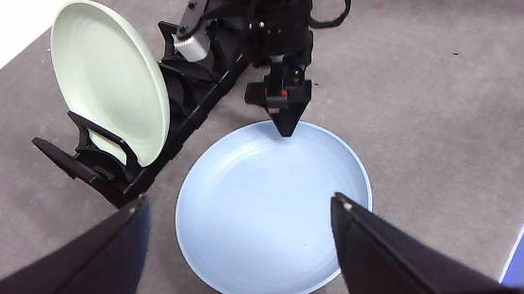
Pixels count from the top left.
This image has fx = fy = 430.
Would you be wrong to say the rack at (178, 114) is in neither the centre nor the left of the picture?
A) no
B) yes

B) yes

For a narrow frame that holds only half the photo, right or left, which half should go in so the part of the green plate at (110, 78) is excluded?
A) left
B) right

B) right

